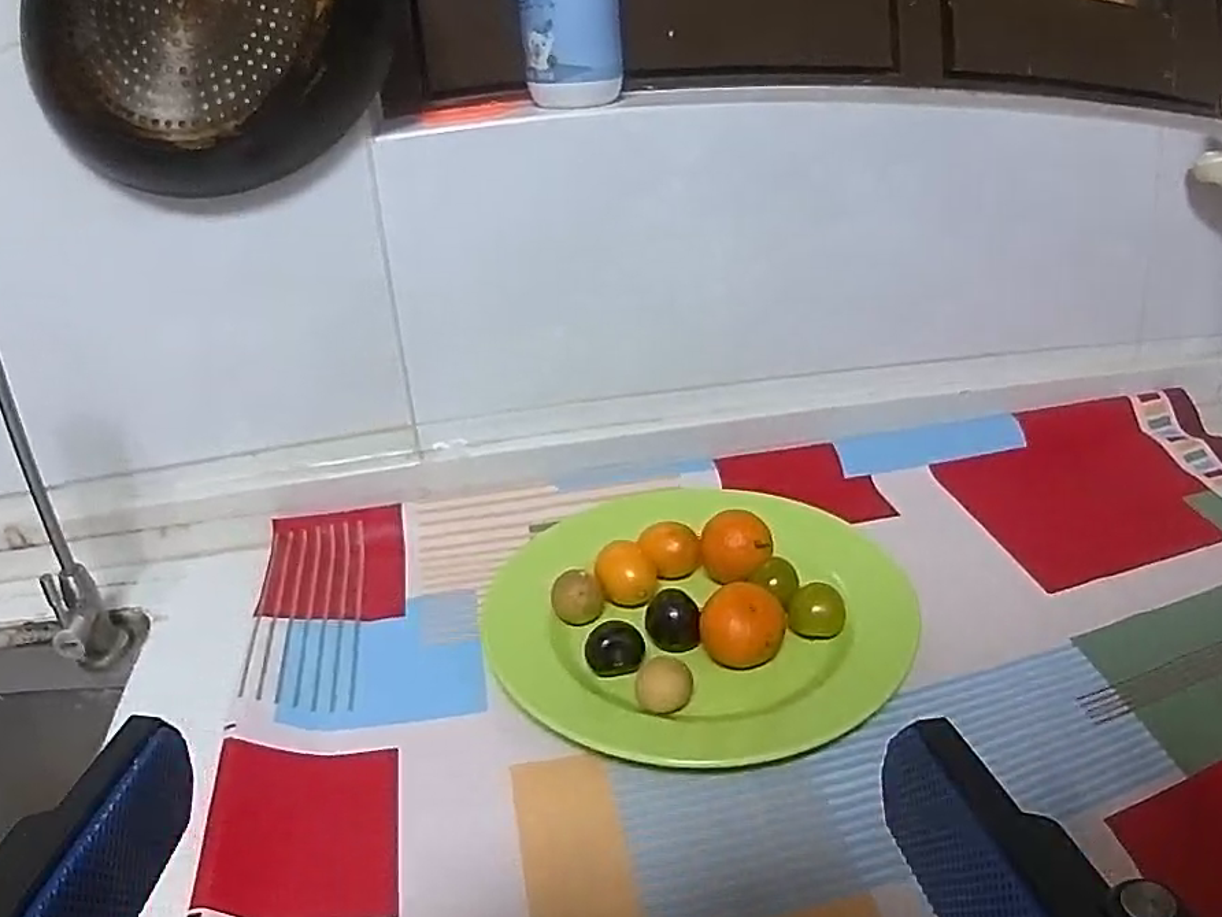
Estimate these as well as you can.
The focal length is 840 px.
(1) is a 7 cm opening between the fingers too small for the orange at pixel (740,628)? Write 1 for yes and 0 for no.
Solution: 0
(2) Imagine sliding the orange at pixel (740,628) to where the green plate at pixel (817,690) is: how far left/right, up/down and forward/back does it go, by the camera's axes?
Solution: Right by 3.4 cm / down by 2.7 cm / back by 1.4 cm.
